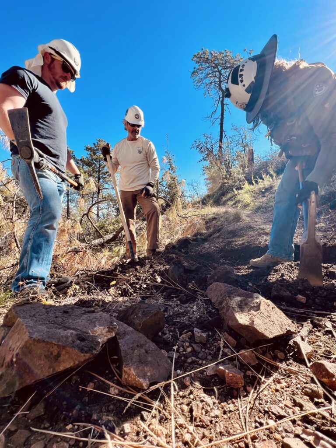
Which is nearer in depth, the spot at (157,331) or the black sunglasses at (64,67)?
The spot at (157,331)
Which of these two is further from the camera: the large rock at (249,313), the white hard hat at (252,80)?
The white hard hat
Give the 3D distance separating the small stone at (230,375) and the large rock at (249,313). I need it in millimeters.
195 mm
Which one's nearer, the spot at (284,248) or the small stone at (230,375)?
The small stone at (230,375)
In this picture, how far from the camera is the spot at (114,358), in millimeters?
738 mm
